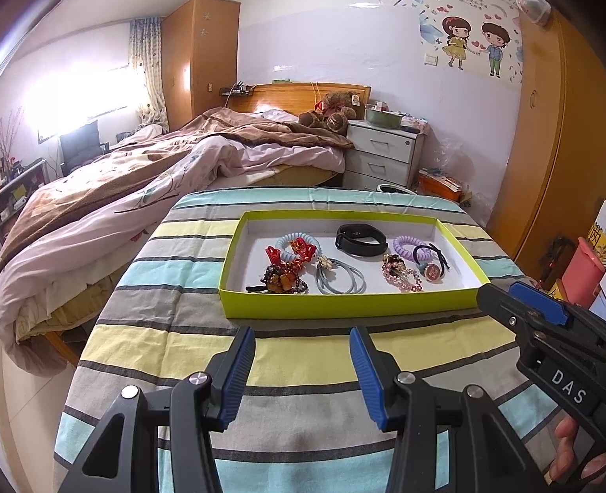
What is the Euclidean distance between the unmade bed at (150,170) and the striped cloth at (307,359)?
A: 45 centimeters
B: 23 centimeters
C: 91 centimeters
C

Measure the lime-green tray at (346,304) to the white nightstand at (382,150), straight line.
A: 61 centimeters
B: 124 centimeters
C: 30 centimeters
B

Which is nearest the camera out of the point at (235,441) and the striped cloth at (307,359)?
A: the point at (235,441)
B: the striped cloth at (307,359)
A

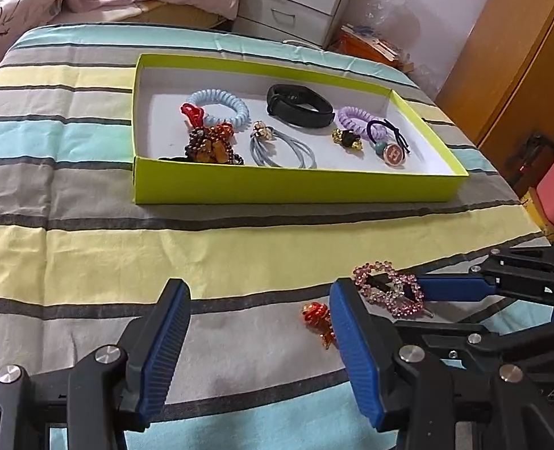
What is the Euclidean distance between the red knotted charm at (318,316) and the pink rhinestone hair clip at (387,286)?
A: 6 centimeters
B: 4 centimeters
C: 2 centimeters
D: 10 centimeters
A

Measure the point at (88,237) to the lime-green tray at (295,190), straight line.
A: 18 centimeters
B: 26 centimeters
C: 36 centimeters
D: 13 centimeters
D

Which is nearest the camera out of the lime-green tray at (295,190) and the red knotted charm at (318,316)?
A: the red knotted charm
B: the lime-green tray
A

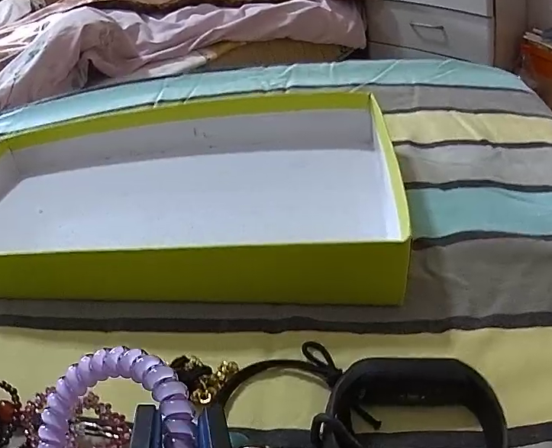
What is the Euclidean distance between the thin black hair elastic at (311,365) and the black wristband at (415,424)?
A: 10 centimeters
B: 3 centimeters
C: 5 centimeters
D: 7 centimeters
C

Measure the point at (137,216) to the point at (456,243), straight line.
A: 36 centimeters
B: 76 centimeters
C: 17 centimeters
C

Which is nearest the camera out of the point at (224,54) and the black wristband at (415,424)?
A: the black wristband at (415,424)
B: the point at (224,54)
A

